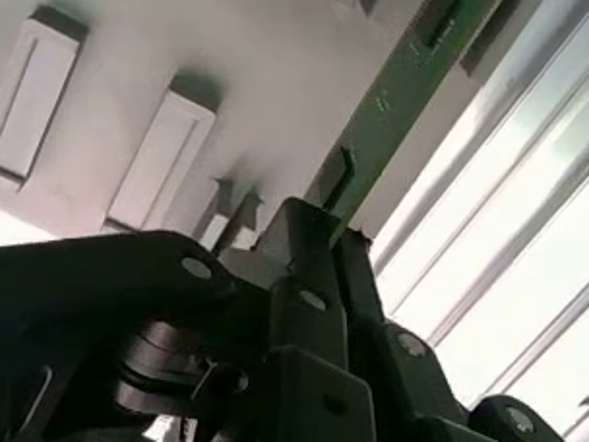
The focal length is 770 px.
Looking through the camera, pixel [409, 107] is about sixteen centimetres away.
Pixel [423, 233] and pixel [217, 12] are eleven centimetres apart.
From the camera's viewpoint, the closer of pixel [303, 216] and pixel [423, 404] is pixel [423, 404].
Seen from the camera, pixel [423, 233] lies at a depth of twenty-nine centimetres.
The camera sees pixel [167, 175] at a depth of twenty-six centimetres.
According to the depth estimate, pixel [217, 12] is twenty-five centimetres from the camera.
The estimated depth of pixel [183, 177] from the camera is twenty-six centimetres.
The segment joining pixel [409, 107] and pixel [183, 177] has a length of twelve centimetres.
